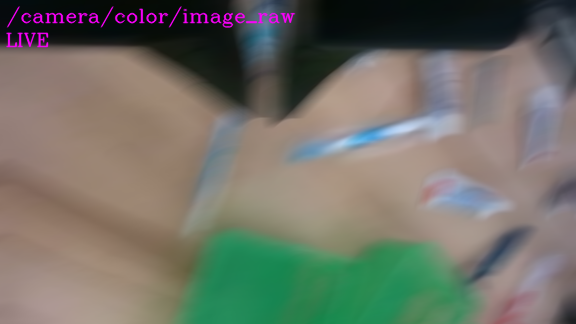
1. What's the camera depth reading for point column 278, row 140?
250 mm from the camera.
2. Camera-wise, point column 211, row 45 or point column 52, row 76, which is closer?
Point column 211, row 45, I think.
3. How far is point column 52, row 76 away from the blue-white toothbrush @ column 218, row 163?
Close to 119 mm.
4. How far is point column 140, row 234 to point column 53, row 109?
101 mm
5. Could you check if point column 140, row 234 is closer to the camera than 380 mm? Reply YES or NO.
YES
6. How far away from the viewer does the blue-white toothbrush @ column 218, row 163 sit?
Depth: 231 mm.
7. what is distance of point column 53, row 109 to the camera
The depth is 186 mm.
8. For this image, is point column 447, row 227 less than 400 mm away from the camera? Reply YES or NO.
YES
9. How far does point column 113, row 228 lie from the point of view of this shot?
206 mm, roughly.
